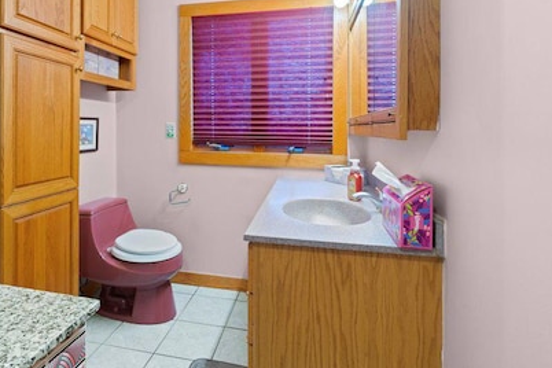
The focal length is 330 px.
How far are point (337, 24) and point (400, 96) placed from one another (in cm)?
145

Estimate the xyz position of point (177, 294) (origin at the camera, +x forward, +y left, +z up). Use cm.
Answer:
(243, 73, -78)

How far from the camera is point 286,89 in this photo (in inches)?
93.5

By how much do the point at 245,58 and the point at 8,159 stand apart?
1.66 metres

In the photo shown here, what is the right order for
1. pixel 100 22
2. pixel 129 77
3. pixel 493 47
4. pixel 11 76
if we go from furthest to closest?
pixel 129 77 > pixel 100 22 > pixel 11 76 > pixel 493 47

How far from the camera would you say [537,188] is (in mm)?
683

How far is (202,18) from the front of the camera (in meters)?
2.33

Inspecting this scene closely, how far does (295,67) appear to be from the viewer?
7.68ft

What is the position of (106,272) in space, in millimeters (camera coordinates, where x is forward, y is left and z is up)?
(1923, 1019, -516)

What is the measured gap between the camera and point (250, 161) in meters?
2.44

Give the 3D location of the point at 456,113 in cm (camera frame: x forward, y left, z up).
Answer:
(97, -48, 20)

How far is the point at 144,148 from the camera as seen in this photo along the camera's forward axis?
248 centimetres

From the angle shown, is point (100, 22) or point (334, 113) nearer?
point (100, 22)

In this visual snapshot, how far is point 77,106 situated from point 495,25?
5.79ft

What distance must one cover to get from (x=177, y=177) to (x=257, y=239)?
159cm

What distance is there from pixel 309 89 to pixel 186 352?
1.79m

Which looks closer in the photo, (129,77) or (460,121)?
(460,121)

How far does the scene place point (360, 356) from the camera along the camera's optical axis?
1.13 metres

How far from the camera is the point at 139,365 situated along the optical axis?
1.68m

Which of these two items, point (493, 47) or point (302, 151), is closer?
point (493, 47)

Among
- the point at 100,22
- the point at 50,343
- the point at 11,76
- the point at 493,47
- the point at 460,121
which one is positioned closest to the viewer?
the point at 50,343

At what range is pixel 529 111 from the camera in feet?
2.26

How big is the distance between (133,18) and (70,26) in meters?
0.88
